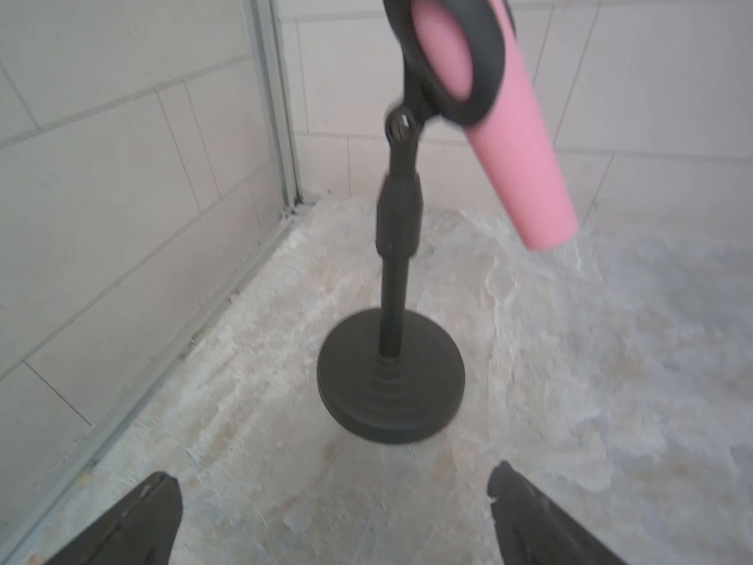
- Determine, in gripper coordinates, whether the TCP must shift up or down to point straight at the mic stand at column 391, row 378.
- down
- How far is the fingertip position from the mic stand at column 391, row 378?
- 14.0 cm
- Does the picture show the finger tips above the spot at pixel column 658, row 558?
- yes
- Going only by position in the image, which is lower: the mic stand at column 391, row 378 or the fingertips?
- the fingertips
